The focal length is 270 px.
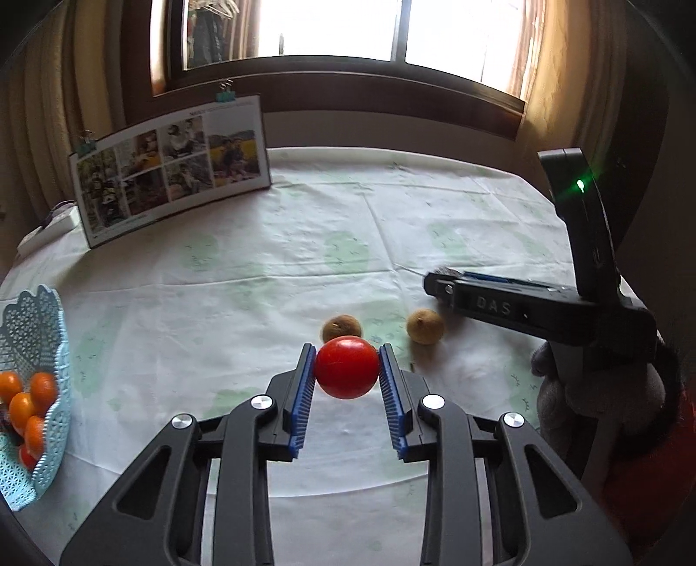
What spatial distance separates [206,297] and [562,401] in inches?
10.87

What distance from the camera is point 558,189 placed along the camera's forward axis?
9.9cm

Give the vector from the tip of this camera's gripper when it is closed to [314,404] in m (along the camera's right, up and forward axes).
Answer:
(-0.019, -0.040, 0.027)

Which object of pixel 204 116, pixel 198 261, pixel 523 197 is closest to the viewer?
pixel 198 261

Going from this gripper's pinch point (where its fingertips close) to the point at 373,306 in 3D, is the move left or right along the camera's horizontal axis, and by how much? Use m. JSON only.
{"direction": "right", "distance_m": 0.023}

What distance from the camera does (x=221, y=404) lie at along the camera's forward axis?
0.15m

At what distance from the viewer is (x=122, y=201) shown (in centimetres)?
25.3

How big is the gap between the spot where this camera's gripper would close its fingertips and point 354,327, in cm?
4.9

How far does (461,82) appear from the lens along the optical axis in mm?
658

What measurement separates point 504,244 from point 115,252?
0.51 m

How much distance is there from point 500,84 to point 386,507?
4.195 ft

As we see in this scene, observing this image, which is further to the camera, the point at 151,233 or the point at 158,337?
the point at 151,233

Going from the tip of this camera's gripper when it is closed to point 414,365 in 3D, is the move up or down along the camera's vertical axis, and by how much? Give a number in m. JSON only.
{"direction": "down", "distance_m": 0.023}

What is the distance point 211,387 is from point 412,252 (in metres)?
0.23

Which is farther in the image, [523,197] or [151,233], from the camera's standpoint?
[523,197]

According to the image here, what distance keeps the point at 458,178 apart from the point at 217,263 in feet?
1.44

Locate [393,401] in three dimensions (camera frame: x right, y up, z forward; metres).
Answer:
(0.016, -0.038, 0.081)

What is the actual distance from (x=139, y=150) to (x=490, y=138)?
3.112 feet

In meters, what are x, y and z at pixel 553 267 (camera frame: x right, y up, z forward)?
(0.283, 0.024, 0.282)

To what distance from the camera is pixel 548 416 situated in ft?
0.37

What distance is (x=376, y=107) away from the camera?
630 mm

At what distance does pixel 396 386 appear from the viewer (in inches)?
3.38

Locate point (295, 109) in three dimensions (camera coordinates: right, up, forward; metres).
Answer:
(-0.136, 0.475, 0.604)

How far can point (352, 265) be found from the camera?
0.25m

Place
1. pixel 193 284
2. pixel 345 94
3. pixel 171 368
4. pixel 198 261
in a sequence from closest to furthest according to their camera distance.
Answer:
pixel 171 368 < pixel 193 284 < pixel 198 261 < pixel 345 94

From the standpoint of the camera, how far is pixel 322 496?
0.12 metres

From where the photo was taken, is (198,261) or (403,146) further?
(403,146)
